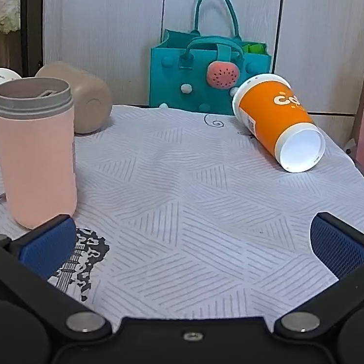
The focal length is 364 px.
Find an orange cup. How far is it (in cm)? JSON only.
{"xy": [279, 121], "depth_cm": 41.8}
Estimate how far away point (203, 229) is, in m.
0.302
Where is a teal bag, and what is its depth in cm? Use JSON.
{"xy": [208, 75], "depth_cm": 86.3}
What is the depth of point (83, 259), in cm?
25.1
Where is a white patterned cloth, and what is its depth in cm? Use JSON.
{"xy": [198, 188], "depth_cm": 36.4}
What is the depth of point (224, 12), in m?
1.016
